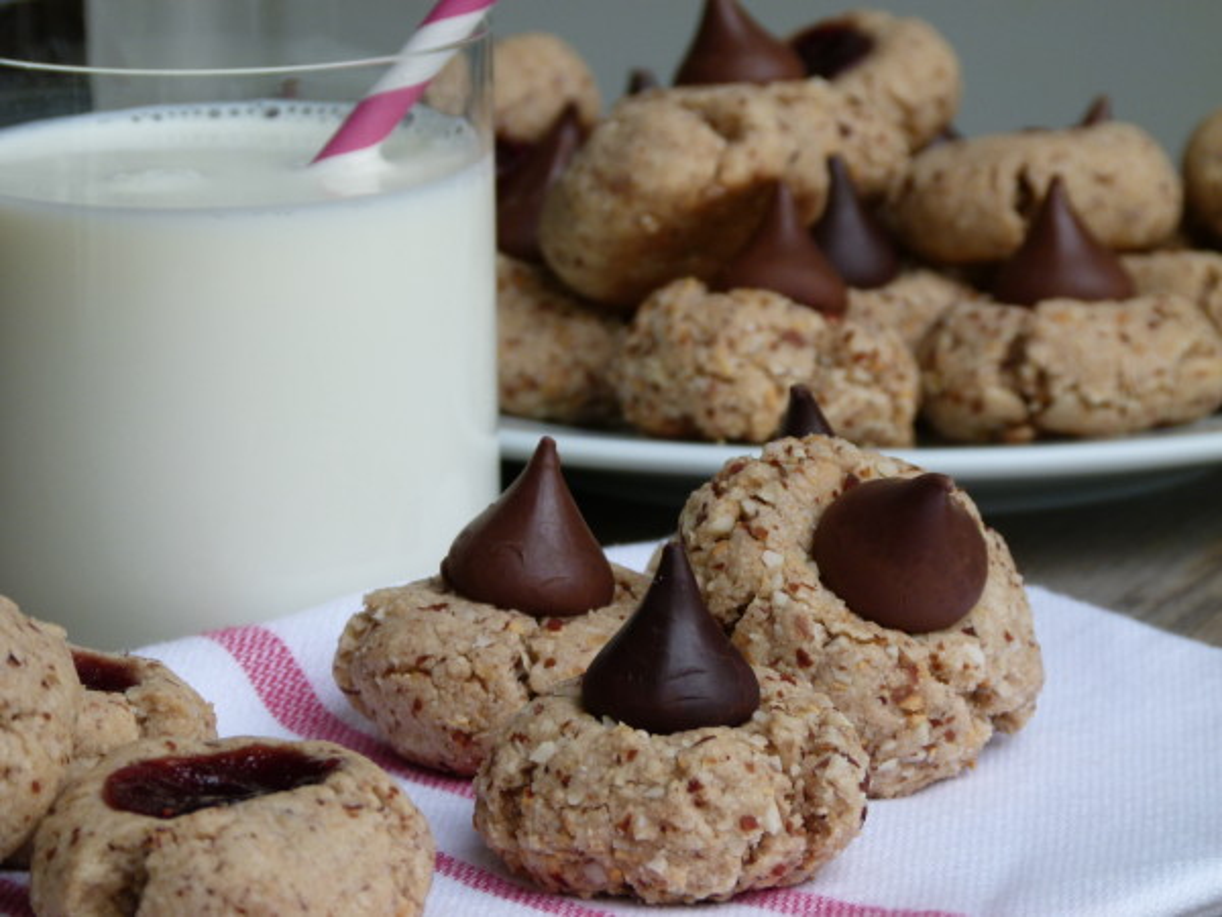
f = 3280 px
In reality, the chocolate kiss candy on cookie located at (671,663) is 0.02 m wide.
Measured end to end, the red jam filling located at (212,779) is approximately 0.03 m.
The real-world distance between the red jam filling located at (212,779) and the round cookie located at (671,799) is approximately 0.05 m.
Taking its longest dimension, the round cookie located at (671,799) measures about 0.05 m.
